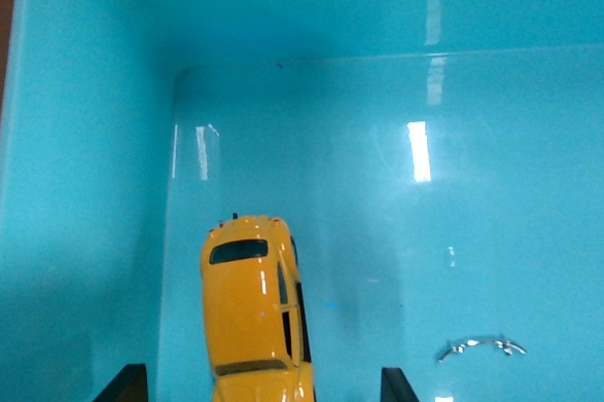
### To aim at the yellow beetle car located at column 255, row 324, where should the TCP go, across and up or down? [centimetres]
left by 0.5 cm and up by 2.1 cm

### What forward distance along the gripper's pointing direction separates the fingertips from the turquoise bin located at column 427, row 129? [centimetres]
5.4 cm

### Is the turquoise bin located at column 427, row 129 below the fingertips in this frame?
no

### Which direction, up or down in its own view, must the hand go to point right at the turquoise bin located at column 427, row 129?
up

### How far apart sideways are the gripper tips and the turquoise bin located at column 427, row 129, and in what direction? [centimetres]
right by 8.1 cm

